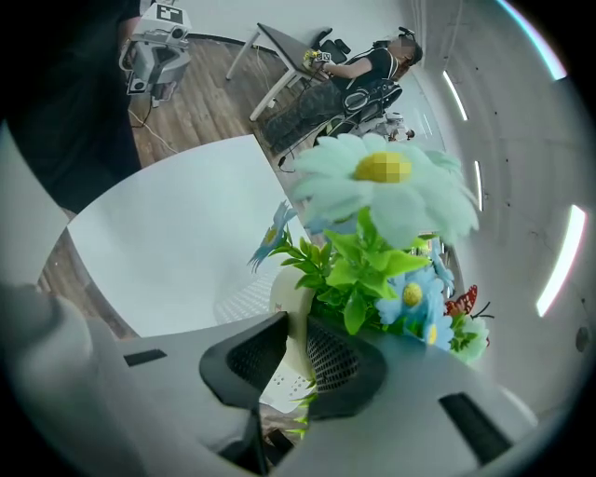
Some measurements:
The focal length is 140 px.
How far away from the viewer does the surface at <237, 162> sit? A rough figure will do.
16 inches.
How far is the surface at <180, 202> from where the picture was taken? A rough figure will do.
11 inches.
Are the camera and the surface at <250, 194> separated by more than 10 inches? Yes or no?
Yes.
